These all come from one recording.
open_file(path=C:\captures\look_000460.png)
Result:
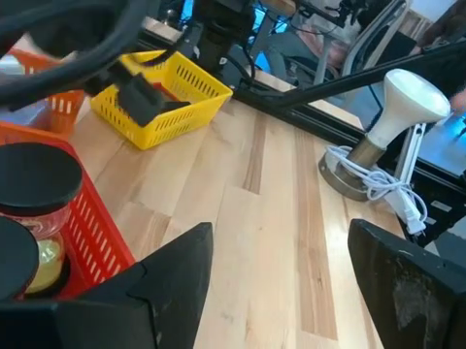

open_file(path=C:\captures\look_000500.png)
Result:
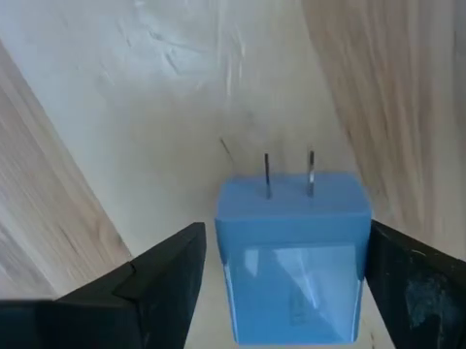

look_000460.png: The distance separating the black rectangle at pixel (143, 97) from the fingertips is 18.3 centimetres.
